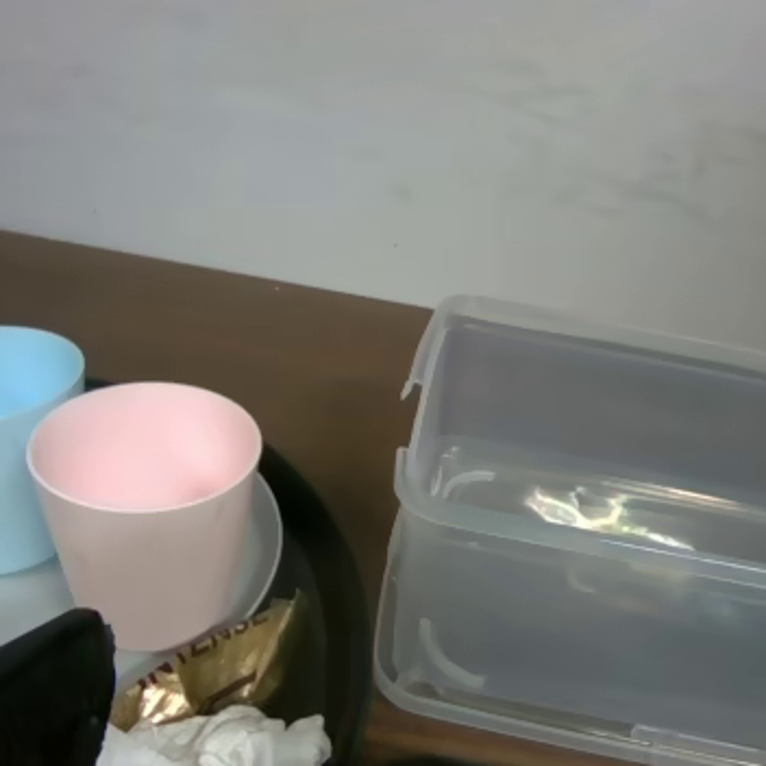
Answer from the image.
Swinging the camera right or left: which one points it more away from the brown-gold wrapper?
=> Right.
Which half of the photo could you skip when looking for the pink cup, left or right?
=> Right.
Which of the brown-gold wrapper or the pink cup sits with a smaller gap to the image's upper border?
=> The pink cup.
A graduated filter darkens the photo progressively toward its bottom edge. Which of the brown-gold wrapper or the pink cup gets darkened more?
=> The brown-gold wrapper.
